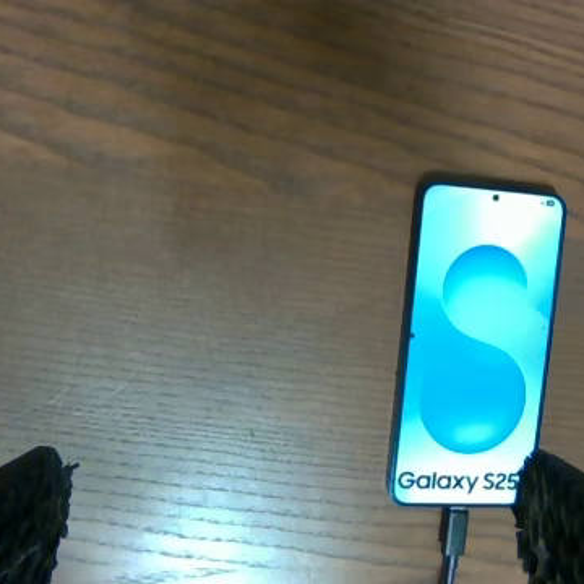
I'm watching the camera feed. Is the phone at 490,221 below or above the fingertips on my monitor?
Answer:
In the shot, the phone at 490,221 is above the fingertips.
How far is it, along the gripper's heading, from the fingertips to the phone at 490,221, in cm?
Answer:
Approximately 17.0cm.
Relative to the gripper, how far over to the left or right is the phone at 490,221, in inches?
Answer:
For the phone at 490,221: 3.6in right.
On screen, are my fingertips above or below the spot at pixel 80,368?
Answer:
The fingertips appear below the spot at pixel 80,368 in the frame.
